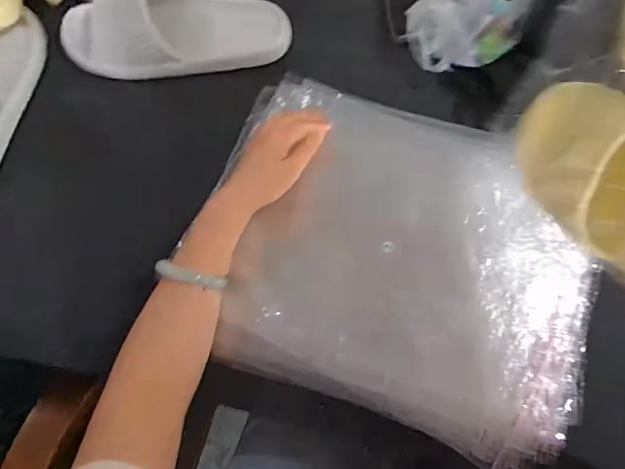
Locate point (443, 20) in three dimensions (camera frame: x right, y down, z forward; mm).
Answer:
(153, -246, 507)

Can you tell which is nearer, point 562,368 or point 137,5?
point 562,368

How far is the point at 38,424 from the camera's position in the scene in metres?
0.61

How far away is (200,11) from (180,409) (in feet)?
1.58

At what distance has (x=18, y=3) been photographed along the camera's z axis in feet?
1.99

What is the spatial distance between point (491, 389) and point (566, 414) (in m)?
0.07

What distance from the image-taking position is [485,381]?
39.4cm

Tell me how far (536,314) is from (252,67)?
0.45 metres

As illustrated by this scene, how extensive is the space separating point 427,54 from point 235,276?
34.8 centimetres

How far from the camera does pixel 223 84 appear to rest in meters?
0.58

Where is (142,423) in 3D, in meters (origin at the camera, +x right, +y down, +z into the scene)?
(-0.150, 0.168, 0.387)

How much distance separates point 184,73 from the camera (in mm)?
568

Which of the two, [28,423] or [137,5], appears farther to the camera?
[28,423]

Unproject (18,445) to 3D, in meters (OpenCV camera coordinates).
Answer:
(-0.388, 0.282, 0.590)

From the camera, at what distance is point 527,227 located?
448 millimetres

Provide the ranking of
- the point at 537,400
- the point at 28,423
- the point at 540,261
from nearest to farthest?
the point at 537,400, the point at 540,261, the point at 28,423

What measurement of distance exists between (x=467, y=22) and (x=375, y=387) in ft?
1.35

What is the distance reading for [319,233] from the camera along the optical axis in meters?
0.47

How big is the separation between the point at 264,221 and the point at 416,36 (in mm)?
290

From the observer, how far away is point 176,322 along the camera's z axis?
1.411 feet

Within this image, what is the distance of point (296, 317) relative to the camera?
1.444 feet

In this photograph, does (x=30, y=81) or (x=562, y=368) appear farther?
(x=30, y=81)

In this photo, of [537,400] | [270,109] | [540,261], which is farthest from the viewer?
[270,109]
